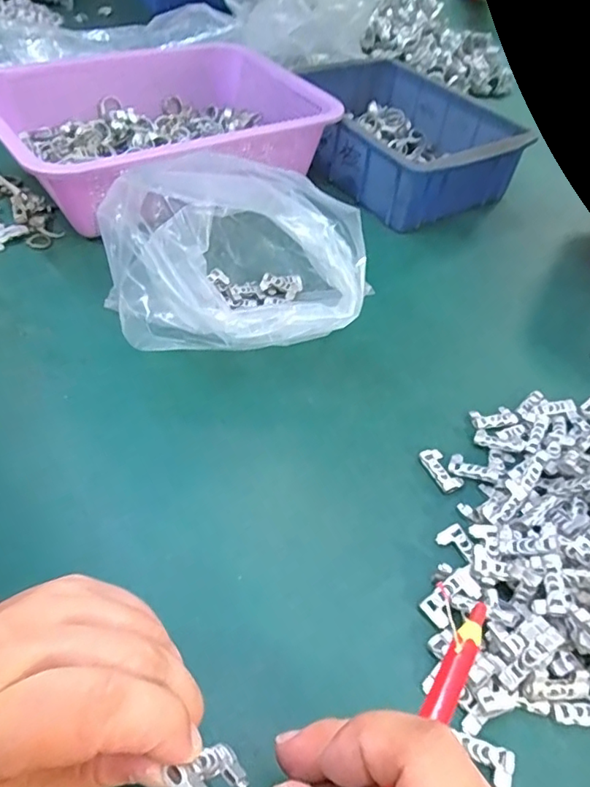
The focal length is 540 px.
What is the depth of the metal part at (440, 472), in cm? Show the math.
Edges: (424, 450), (456, 491)
Physical span ≈ 3.3 cm
Span in pixels = √((456 − 424)² + (491 − 450)²) = 52 px
Depth = focal length × physical span / span in pixels = 540 × 3.3 / 52 = 34.3 cm
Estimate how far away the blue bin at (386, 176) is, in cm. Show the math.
Edges: (303, 76), (509, 184)
Physical span ≈ 25.7 cm
Span in pixels = √((509 − 303)² + (184 − 76)²) = 233 px
Depth = focal length × physical span / span in pixels = 540 × 25.7 / 233 = 59.6 cm
